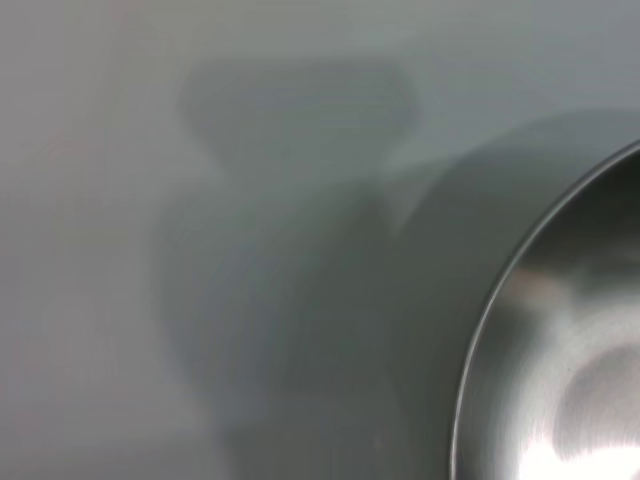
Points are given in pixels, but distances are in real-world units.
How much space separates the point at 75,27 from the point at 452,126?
14.3cm

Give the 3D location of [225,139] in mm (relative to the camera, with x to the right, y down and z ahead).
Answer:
(-32, -38, 224)

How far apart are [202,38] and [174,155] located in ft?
0.147

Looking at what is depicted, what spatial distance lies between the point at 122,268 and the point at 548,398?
163 mm

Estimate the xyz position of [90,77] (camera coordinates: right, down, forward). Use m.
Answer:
(-0.080, -0.059, 0.221)

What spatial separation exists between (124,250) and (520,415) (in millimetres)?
156

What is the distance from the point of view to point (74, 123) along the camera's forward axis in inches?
8.63

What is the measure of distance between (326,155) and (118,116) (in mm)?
76

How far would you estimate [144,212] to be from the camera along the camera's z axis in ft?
0.720

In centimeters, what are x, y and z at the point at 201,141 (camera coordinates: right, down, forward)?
(-4.1, -3.7, 22.3)

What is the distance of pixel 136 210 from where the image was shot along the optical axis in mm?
219

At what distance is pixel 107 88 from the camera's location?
221 mm

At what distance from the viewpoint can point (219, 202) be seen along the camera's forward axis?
222 millimetres

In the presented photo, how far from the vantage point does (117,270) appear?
0.217 meters

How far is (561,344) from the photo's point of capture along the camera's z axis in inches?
9.00

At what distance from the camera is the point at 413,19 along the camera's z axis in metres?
0.233

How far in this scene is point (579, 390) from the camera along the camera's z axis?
22.9 centimetres

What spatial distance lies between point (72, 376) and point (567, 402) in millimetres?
179
